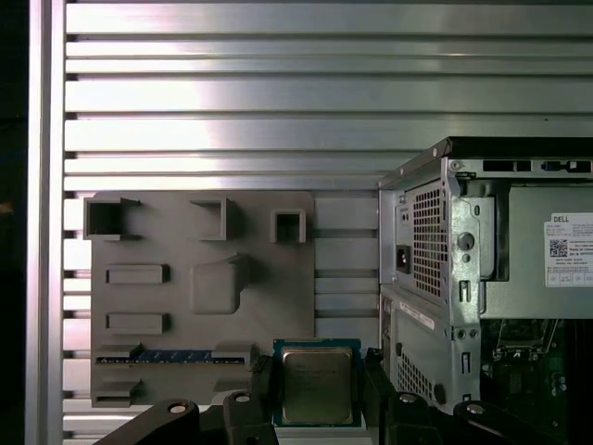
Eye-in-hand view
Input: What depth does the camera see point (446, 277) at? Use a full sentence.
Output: Point (446, 277) appears at a camera distance of 20.1 cm.
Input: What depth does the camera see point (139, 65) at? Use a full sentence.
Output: Point (139, 65) appears at a camera distance of 37.0 cm.
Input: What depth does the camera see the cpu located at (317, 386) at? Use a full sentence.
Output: The cpu located at (317, 386) appears at a camera distance of 15.2 cm.
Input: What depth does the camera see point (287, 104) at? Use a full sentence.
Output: Point (287, 104) appears at a camera distance of 36.9 cm.
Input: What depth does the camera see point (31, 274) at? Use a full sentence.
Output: Point (31, 274) appears at a camera distance of 36.4 cm.
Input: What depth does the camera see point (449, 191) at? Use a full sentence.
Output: Point (449, 191) appears at a camera distance of 19.7 cm.
